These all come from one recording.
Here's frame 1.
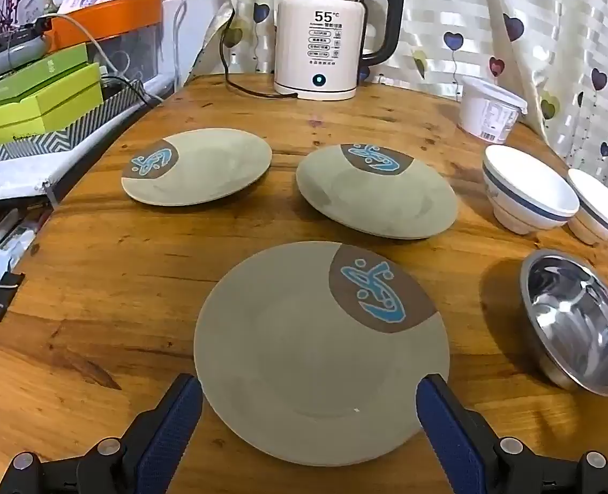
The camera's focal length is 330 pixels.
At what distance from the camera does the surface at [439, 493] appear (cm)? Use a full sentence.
From the lens, the surface at [439, 493] is about 12 cm away.

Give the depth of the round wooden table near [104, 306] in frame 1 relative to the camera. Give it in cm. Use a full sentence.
Seen from the camera, the round wooden table near [104, 306] in frame 1 lies at a depth of 20 cm.

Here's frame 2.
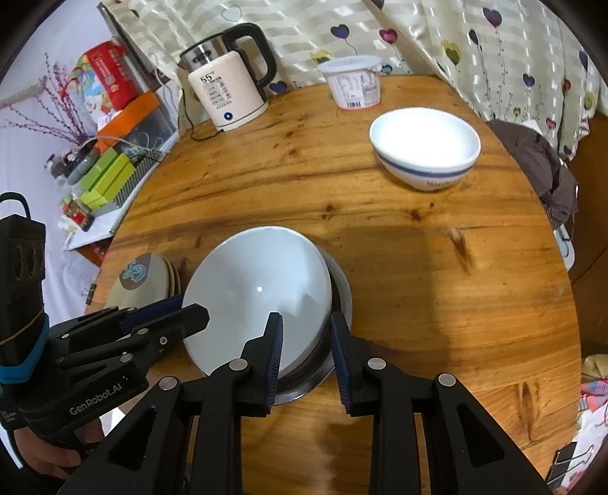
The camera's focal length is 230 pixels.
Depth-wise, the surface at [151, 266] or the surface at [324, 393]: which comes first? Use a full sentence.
Of the surface at [151, 266] and the surface at [324, 393], the lower depth value goes to the surface at [324, 393].

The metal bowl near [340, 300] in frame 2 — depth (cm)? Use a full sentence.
The z-distance from the camera to the metal bowl near [340, 300] in frame 2 is 14 cm.

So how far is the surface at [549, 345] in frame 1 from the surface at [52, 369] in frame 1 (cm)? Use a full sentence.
In the real scene, the surface at [549, 345] in frame 1 and the surface at [52, 369] in frame 1 are separated by 31 cm, point to point.

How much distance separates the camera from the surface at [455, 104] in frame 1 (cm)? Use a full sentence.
The estimated depth of the surface at [455, 104] in frame 1 from the camera is 60 cm.

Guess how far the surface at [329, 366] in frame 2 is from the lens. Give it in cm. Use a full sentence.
From the lens, the surface at [329, 366] in frame 2 is about 13 cm away.

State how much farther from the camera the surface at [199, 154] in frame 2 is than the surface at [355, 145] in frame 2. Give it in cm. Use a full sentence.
The extra depth of the surface at [199, 154] in frame 2 over the surface at [355, 145] in frame 2 is 17 cm.

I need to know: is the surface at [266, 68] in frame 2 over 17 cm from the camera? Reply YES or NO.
YES

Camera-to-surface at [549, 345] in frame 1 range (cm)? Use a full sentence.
Looking through the camera, the surface at [549, 345] in frame 1 is about 15 cm away.

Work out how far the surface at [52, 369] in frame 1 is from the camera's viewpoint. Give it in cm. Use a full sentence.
The range from the camera to the surface at [52, 369] in frame 1 is 16 cm.

